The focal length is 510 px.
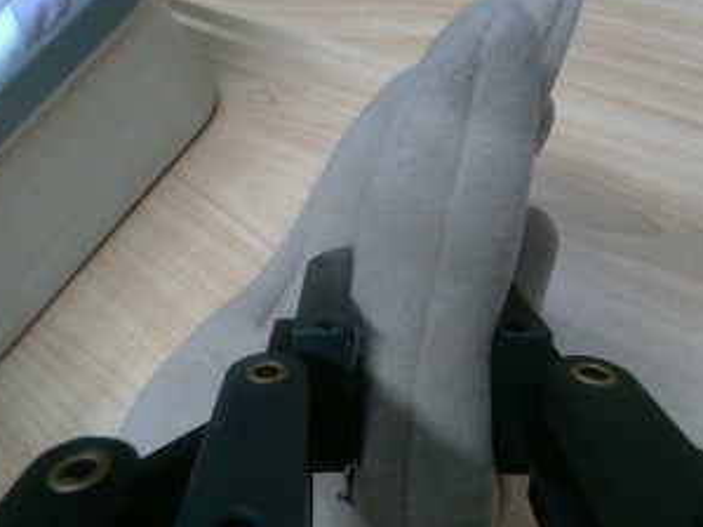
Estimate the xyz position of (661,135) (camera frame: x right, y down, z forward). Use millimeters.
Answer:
(122, -50, 200)

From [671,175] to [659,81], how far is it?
0.155 feet

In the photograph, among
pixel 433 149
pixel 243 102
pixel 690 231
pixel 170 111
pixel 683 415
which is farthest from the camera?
pixel 243 102

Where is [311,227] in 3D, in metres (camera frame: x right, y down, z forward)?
(-0.011, -0.010, 0.146)

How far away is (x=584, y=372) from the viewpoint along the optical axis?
2.93 inches

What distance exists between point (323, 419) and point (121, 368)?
0.175 m

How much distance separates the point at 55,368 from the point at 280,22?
0.222 meters

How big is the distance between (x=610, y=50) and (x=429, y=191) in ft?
0.640

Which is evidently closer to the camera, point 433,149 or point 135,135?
point 433,149

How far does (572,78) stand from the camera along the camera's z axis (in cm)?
22.5

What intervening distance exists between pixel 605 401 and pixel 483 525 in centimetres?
3.0

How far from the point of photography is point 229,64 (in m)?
0.296

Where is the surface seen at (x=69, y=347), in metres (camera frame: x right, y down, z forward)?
(-0.132, 0.039, 0.237)

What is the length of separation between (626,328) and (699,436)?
0.125ft

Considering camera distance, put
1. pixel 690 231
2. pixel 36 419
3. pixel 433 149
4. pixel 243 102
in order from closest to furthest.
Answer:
pixel 433 149 < pixel 690 231 < pixel 36 419 < pixel 243 102

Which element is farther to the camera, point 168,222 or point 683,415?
point 168,222

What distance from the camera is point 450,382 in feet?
0.259

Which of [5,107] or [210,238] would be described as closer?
[5,107]

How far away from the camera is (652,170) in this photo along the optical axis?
19.5 cm

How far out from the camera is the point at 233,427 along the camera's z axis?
0.062 m

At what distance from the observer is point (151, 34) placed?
0.735ft

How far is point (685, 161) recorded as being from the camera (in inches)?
7.59

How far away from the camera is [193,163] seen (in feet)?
0.878
